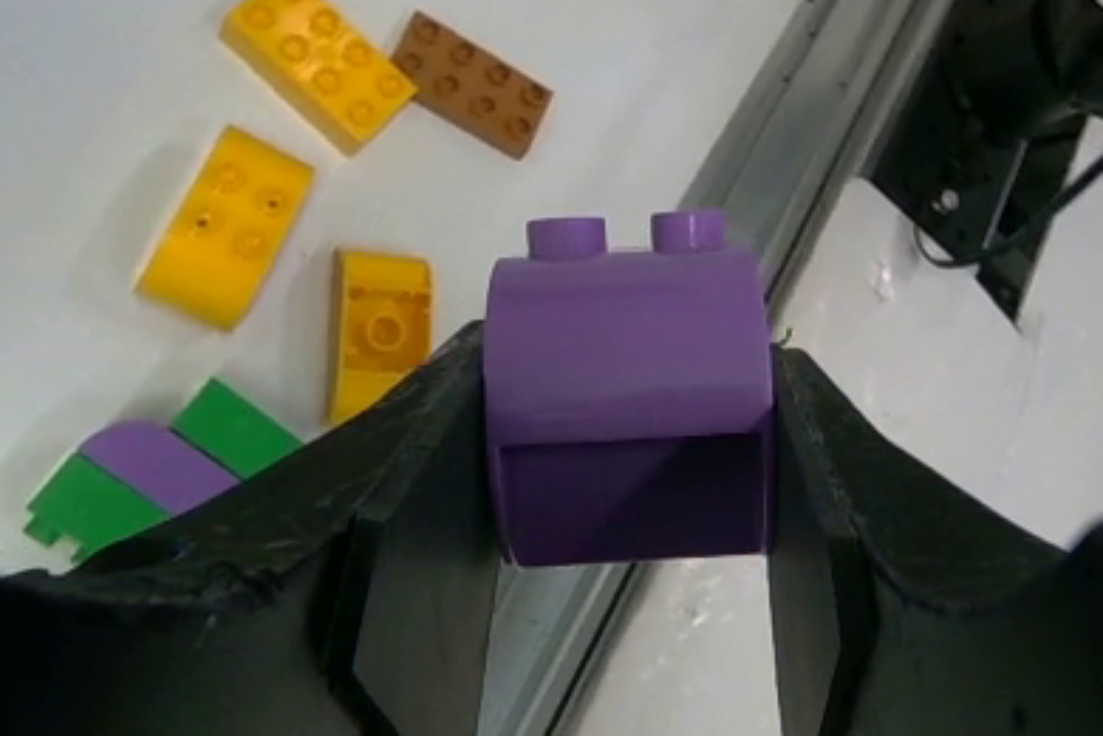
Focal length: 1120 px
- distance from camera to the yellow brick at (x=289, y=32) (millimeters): 390
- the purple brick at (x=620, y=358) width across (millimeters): 31
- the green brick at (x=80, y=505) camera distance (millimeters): 311
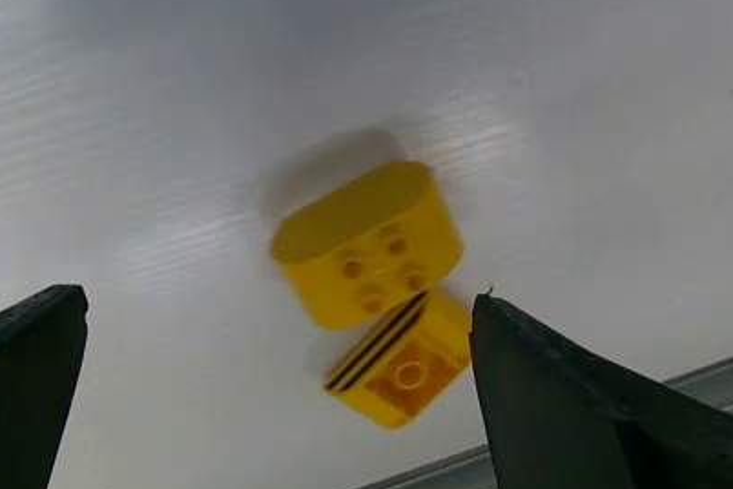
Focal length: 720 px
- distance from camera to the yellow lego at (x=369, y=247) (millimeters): 235
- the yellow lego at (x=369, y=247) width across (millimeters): 59
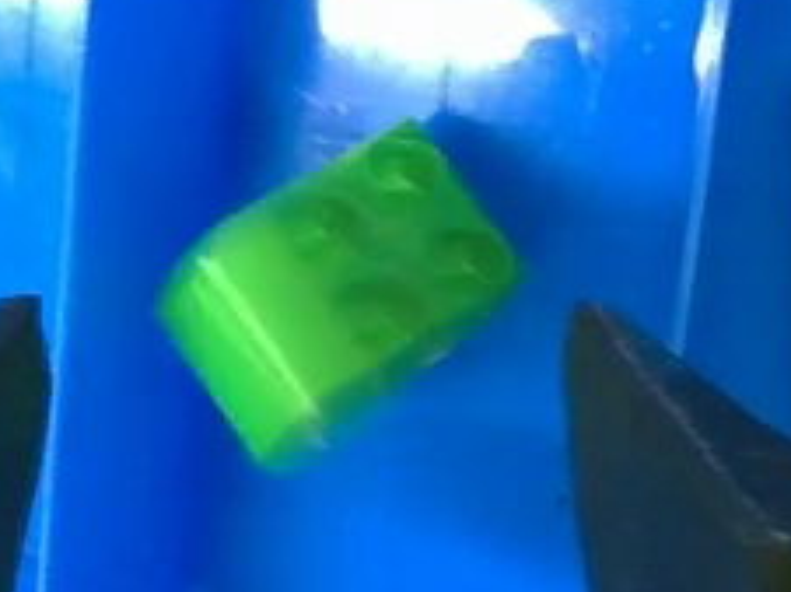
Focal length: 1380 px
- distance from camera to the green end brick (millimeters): 201
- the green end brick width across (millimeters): 34
